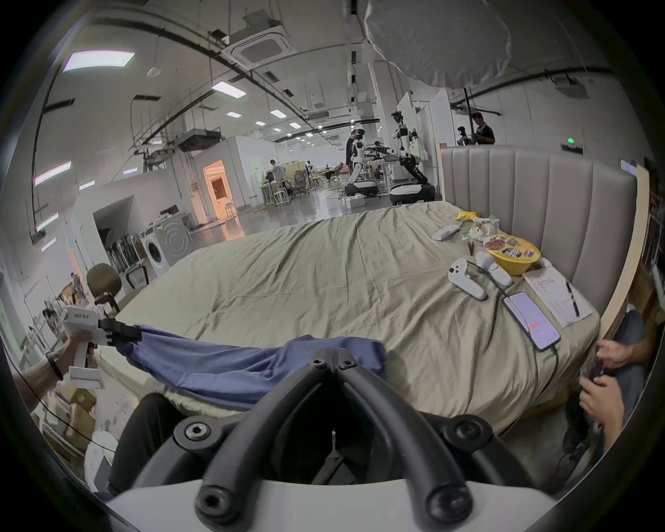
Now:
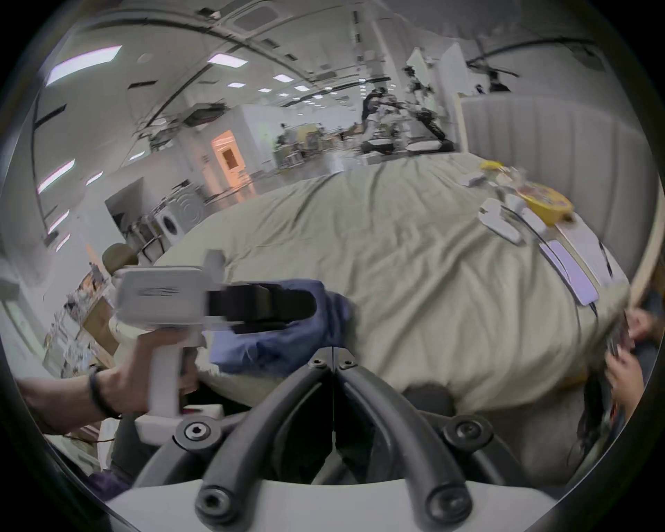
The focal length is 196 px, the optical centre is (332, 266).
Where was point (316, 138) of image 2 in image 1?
[303, 177]
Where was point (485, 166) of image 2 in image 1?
[460, 217]
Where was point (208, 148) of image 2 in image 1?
[199, 176]
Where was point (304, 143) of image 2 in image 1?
[291, 181]
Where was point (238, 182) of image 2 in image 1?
[225, 214]
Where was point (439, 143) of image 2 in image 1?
[419, 188]
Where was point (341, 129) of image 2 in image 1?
[328, 168]
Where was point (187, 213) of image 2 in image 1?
[173, 242]
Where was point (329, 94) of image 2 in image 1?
[320, 133]
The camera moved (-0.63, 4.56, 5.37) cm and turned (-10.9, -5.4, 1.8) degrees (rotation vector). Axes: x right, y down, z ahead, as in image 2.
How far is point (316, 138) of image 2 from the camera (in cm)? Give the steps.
In image 1: (303, 177)
Lens distortion: too large to triangulate
Depth by eye: about 556.2 cm
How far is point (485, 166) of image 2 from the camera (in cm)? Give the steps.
In image 1: (460, 217)
Lens distortion: too large to triangulate
Depth by eye: about 59.2 cm
